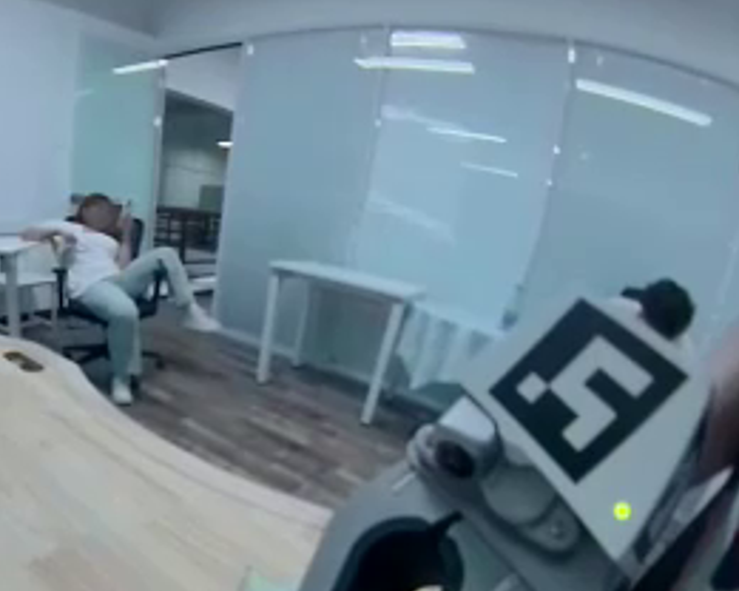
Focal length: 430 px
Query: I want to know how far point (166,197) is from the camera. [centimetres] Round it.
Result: Estimated at 416 centimetres.
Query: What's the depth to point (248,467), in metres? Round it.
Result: 1.72 metres or so.
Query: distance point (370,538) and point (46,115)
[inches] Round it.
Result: I'd say 155 inches.
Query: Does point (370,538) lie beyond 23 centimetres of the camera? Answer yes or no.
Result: No.
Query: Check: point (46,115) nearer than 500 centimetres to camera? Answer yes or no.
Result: Yes.
